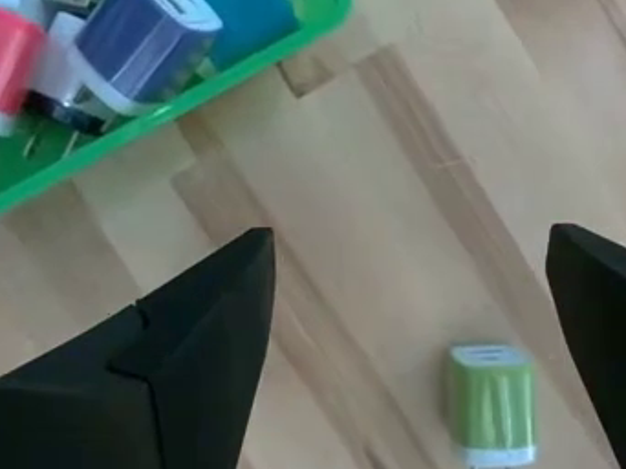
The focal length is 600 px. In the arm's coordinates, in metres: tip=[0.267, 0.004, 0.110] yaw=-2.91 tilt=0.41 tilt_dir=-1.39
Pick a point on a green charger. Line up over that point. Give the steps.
Green charger: pixel (493, 403)
Going straight down, the gripper lands at: (391, 220)
Gap right in the image ≈ 0.034 m
Gap up in the image ≈ -0.062 m
Image right, in the arm's axes = (cos(yaw), sin(yaw)) = (cos(-2.91), sin(-2.91)) = (-0.973, -0.230)
Image up, in the arm's axes = (-sin(yaw), cos(yaw)) = (0.230, -0.973)
Move = gap right × image right + gap up × image up = 0.034 × (-0.973, -0.230) + (-0.062) × (0.230, -0.973) = (-0.047, 0.053) m
Target = tip + move = (0.267, 0.004) + (-0.047, 0.053) = (0.220, 0.057) m
Distance to move = √((-0.047)² + 0.053²) = 0.071 m
Lined up already (within 0.02 m)? 0.071 ≥ 0.02, so no
